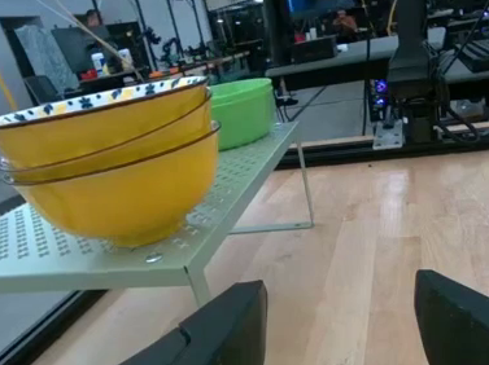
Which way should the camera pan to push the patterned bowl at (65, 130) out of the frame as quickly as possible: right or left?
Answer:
Right
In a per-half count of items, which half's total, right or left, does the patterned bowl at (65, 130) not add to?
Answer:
Right
